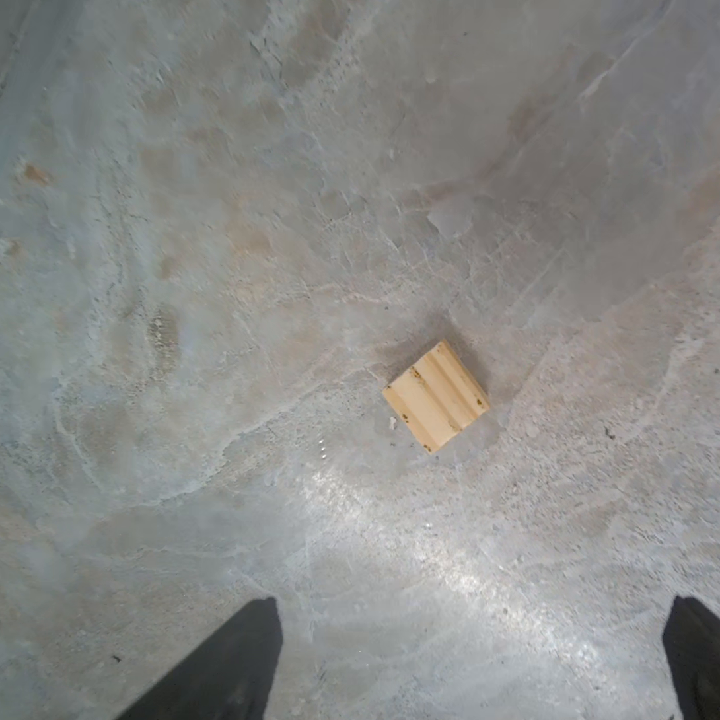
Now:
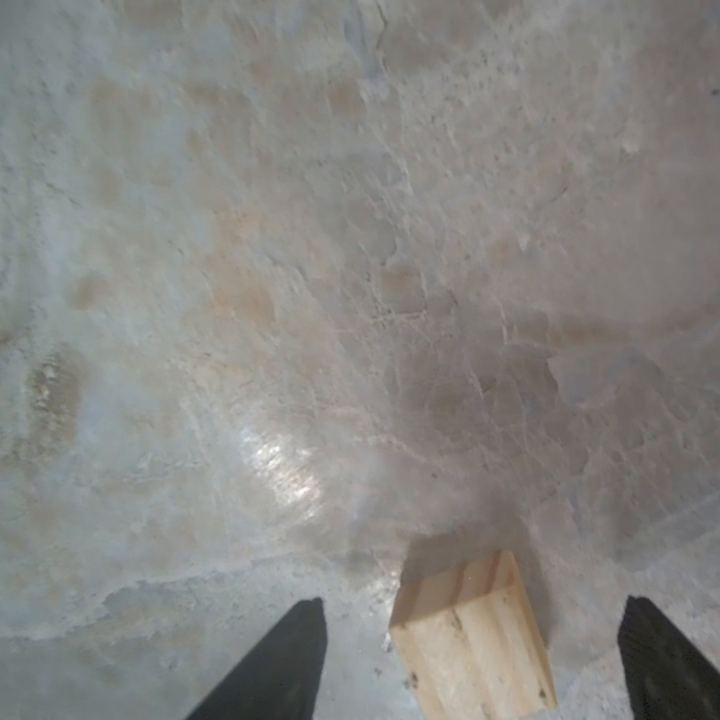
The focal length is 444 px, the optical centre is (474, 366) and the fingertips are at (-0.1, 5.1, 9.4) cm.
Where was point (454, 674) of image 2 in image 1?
[425, 407]
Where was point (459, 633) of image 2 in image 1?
[420, 380]
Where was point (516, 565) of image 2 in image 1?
[450, 346]
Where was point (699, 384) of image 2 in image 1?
[517, 199]
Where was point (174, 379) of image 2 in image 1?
[226, 302]
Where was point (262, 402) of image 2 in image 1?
[278, 298]
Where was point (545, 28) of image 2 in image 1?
[364, 34]
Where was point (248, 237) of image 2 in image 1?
[243, 206]
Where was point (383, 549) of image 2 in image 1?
[372, 364]
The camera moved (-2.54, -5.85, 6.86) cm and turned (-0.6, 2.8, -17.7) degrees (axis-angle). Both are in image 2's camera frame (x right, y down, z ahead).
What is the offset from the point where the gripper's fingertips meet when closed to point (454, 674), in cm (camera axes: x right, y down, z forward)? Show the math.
Match in image 1: (425, 407)
Lens distortion: small
Corrected for the turn = (425, 407) rotated by (0.6, -2.8, 17.7) degrees = (394, 382)
Disparity in y = 382 - 674 = -292 px
Pixels from centre = 382 - 366 = 16 px
Depth = (focal length × move down - pixels from centre × move ahead) / disparity = (444 × (-5.85) - 16 × 6.86) / (-292) = (-2597.4 - 109.76) / (-292) = -2707.16 / (-292) = 9.3 cm
Right of the camera ≈ -0.4 cm
Down from the camera ≈ 6.0 cm
Offset = (right, down, depth) - fingertips = (-0.4, 6.0, 9.3) - (-0.1, 5.1, 9.4) = (-0.3, 0.9, -0.1) cm
Between the fingers? yes
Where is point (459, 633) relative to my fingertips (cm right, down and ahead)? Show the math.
Match in image 1: (420, 380)
Lens distortion: small
Corrected for the turn = (420, 380) rotated by (0.6, -2.8, 17.7) degrees = (397, 355)
Disparity in y = 355 - 633 = -278 px
Pixels from centre = 355 - 366 = -11 px
Depth = (focal length × move down - pixels from centre × move ahead) / disparity = (444 × (-5.85) - (-11) × 6.86) / (-278) = (-2597.4 - (-75.46)) / (-278) = -2521.94 / (-278) = 9.1 cm
Right of the camera ≈ -0.3 cm
Down from the camera ≈ 5.1 cm
Offset = (right, down, depth) - fingertips = (-0.3, 5.1, 9.1) - (-0.1, 5.1, 9.4) = (-0.2, 0.0, -0.3) cm
Between the fingers? yes
